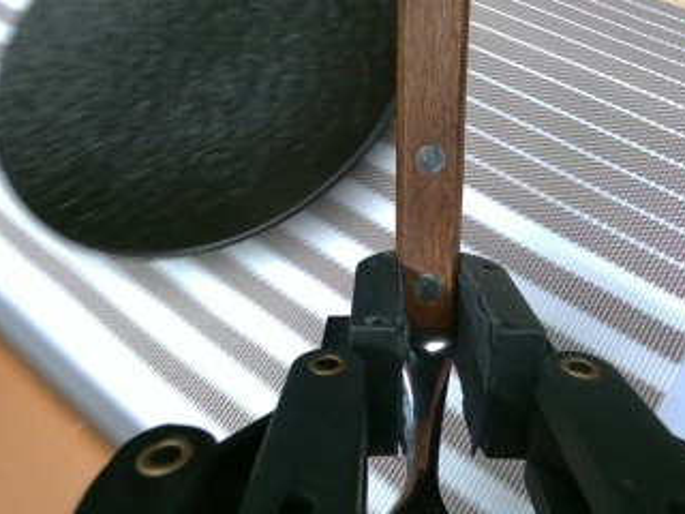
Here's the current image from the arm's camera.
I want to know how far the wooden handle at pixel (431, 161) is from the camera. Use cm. 8.3
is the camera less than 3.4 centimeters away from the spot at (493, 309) No.
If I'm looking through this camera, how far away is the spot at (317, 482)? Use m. 0.048
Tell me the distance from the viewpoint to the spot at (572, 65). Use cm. 20.3
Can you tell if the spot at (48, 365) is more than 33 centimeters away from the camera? No.
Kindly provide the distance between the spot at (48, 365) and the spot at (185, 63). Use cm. 15.6
